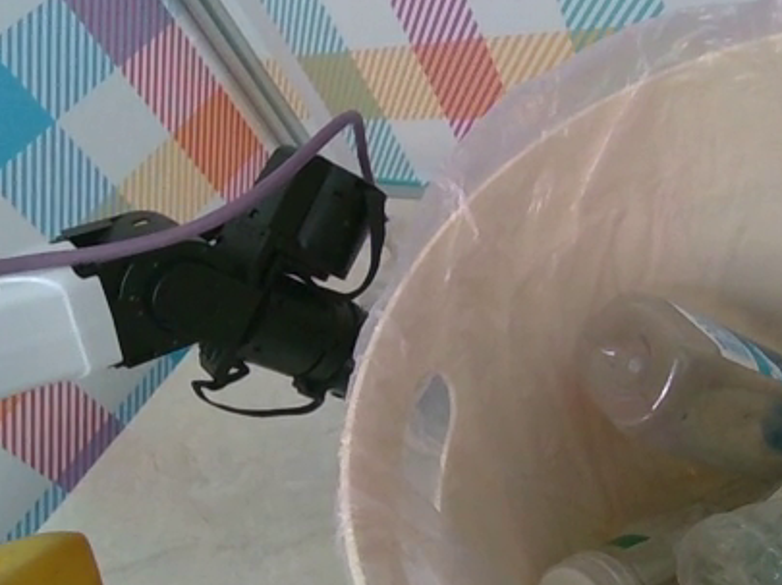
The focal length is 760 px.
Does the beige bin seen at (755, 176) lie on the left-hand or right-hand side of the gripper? right
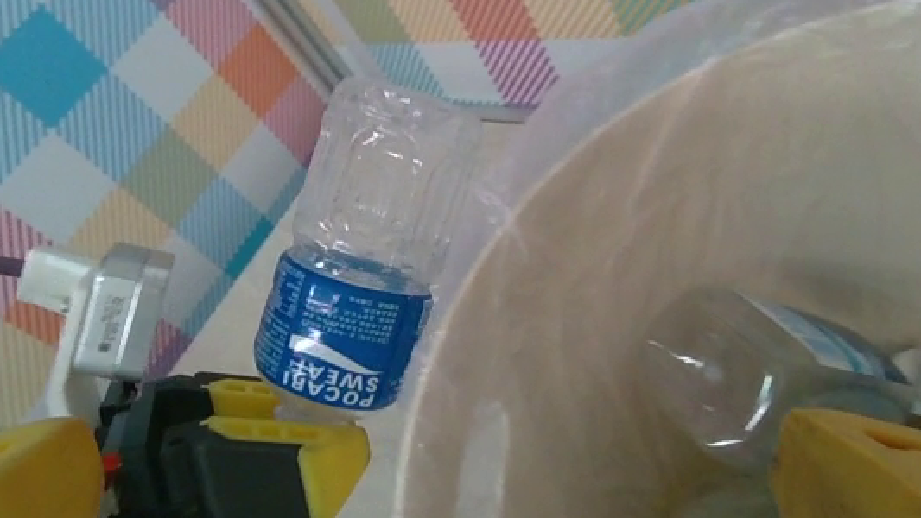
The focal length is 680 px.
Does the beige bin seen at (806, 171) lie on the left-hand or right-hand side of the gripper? right
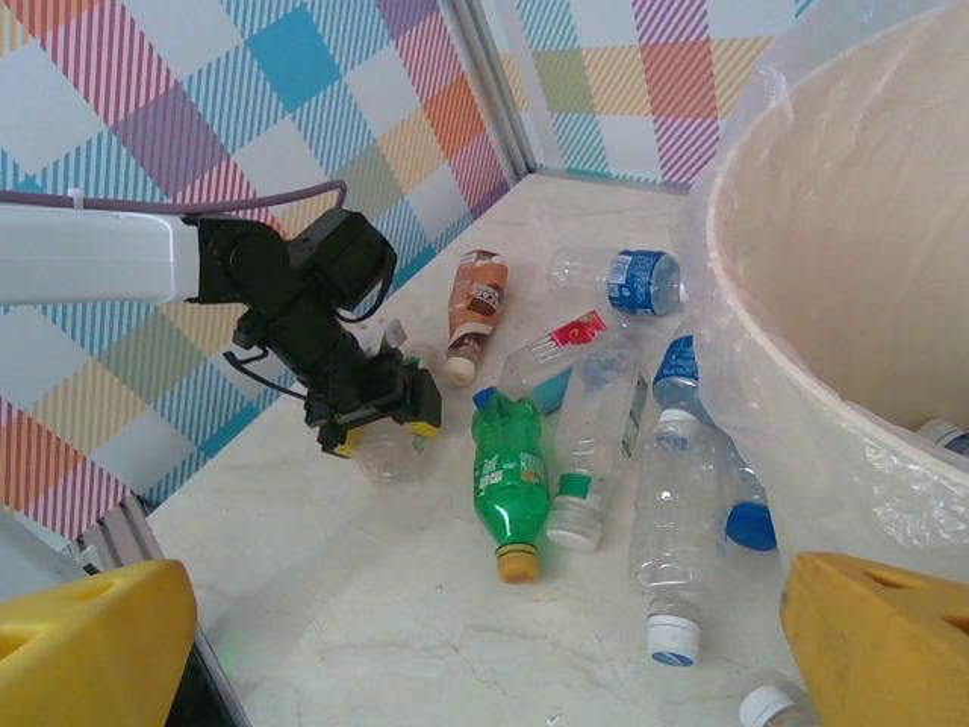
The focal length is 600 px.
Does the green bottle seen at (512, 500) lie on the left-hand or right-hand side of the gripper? right
